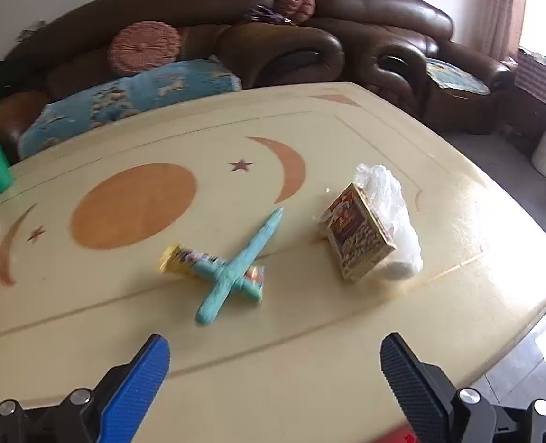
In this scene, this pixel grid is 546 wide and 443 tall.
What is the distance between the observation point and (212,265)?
0.25 metres

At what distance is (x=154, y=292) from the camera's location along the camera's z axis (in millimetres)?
287

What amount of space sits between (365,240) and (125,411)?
25.3 centimetres

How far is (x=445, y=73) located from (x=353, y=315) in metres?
1.72

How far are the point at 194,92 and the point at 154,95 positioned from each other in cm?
15.5

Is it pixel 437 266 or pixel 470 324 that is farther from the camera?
pixel 437 266

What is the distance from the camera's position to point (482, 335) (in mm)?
238

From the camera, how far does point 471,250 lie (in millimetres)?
326

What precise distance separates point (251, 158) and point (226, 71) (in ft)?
2.67

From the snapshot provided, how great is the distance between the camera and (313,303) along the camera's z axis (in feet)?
0.91

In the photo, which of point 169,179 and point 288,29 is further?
point 288,29

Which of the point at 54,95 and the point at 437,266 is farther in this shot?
the point at 54,95

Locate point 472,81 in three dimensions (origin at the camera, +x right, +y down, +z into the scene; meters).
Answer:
(1.243, -0.938, 1.378)

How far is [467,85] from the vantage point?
1.34 meters

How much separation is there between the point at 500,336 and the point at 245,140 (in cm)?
49.7

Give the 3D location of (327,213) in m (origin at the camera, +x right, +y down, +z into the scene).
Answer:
(0.063, -0.010, 0.340)

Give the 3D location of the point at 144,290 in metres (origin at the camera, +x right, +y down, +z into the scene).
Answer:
(-0.140, 0.072, 0.288)

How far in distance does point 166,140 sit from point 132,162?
0.09 meters

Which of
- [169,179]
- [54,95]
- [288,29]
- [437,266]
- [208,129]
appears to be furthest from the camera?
[54,95]

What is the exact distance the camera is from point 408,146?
520 mm

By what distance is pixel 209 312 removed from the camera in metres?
0.21

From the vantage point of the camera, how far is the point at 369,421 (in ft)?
0.62

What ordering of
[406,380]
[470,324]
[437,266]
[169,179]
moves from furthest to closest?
[169,179] → [437,266] → [470,324] → [406,380]
